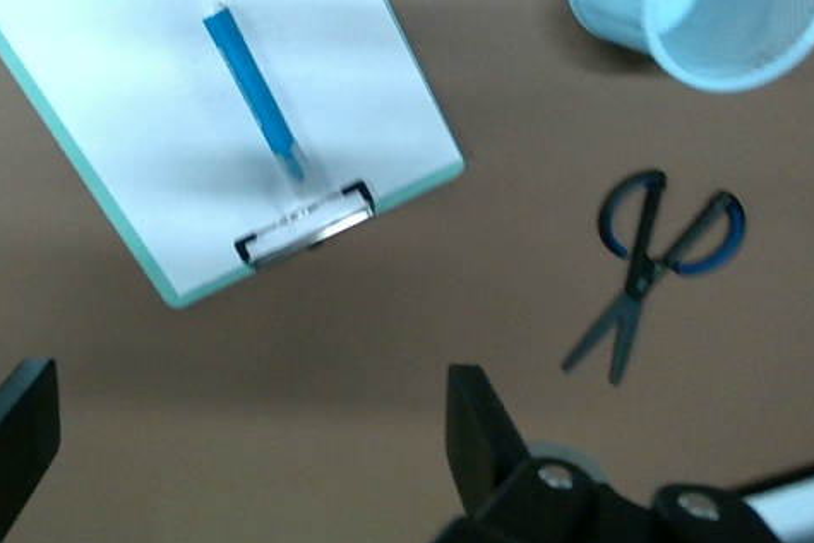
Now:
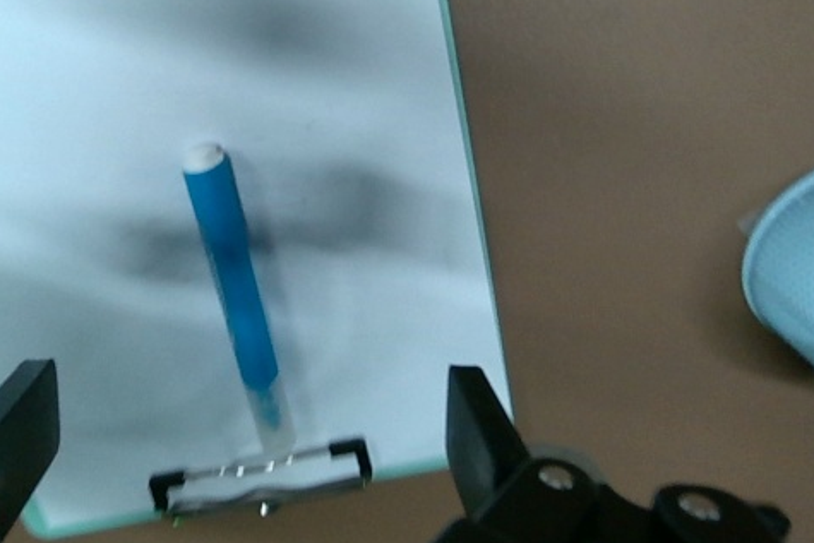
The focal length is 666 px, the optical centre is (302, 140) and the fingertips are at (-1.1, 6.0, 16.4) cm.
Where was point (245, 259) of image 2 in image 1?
[254, 68]
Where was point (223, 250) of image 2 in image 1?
[238, 63]
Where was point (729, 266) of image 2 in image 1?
[560, 2]
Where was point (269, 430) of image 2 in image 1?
[298, 182]
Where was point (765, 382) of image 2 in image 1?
[614, 78]
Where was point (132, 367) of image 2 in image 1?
[205, 163]
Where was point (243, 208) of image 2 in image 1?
[243, 37]
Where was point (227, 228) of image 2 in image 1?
[236, 49]
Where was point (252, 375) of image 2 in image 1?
[277, 144]
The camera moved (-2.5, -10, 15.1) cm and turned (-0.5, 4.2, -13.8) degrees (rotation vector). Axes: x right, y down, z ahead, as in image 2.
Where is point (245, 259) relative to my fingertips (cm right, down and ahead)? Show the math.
Match in image 1: (254, 68)
Lens distortion: small
Without the rotation = (254, 68) rotated by (0.5, -4.2, 13.8) degrees = (224, 46)
Parallax in y = 46 − 259 = -213 px
Pixels from centre = 46 − 140 = -94 px
Depth = (focal length × move down − pixels from centre × move ahead) / parallax = (666 × (-10) − (-94) × 15.1) / (-213) = (-6660 − (-1419.4)) / (-213) = -5240.6 / (-213) = 24.6 cm
Right of the camera = (x − centre x) × depth / focal length = (245 − 302) × 24.6 / 666 = -2.1 cm
Down from the camera = (y − centre y) × depth / focal length = (259 − 140) × 24.6 / 666 = 4.4 cm
Offset = (right, down, depth) − fingertips = (-2.1, 4.4, 24.6) − (-1.1, 6.0, 16.4) = (-1.0, -1.6, 8.2) cm
Between the fingers? no
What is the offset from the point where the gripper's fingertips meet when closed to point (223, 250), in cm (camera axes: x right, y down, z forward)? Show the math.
Match in image 1: (238, 63)
Lens distortion: small
Without the rotation = (238, 63) rotated by (0.5, -4.2, 13.8) degrees = (210, 37)
Parallax in y = 37 − 250 = -213 px
Pixels from centre = 37 − 140 = -103 px
Depth = (focal length × move down − pixels from centre × move ahead) / parallax = (666 × (-10) − (-103) × 15.1) / (-213) = (-6660 − (-1555.3)) / (-213) = -5104.7 / (-213) = 24.0 cm
Right of the camera = (x − centre x) × depth / focal length = (223 − 302) × 24.0 / 666 = -2.8 cm
Down from the camera = (y − centre y) × depth / focal length = (250 − 140) × 24.0 / 666 = 4.0 cm
Offset = (right, down, depth) − fingertips = (-2.8, 4.0, 24.0) − (-1.1, 6.0, 16.4) = (-1.7, -2.0, 7.6) cm
Between the fingers? no
